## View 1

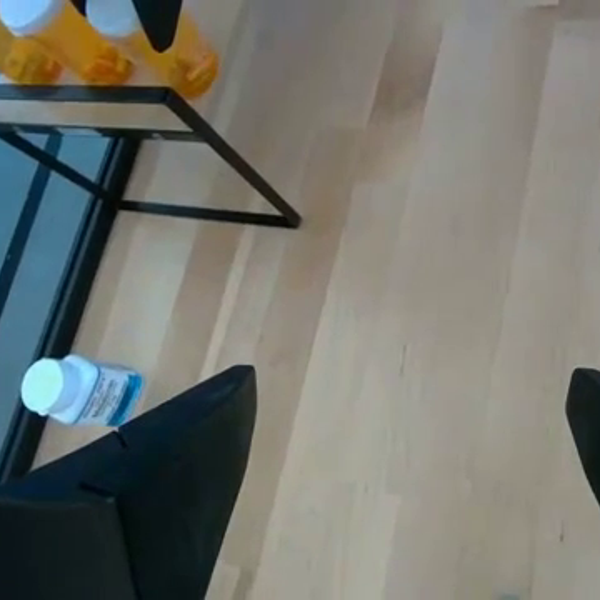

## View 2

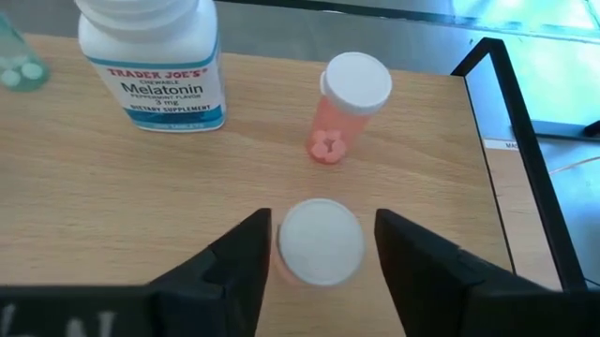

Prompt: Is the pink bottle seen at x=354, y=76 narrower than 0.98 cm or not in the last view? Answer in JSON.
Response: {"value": false}

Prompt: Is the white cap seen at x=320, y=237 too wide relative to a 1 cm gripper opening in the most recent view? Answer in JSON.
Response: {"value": true}

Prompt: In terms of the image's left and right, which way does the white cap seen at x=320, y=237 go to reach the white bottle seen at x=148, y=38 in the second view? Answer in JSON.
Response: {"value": "left"}

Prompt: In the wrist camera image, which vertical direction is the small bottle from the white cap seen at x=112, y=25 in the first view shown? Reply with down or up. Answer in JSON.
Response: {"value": "down"}

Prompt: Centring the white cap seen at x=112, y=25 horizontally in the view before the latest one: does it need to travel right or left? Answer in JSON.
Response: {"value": "right"}

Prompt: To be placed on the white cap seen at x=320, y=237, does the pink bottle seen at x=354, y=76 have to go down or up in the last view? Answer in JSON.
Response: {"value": "down"}

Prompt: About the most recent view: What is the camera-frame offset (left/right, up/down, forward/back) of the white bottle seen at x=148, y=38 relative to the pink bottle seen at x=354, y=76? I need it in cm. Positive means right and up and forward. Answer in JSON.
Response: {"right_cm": -7.7, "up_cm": 1.2, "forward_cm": -0.6}

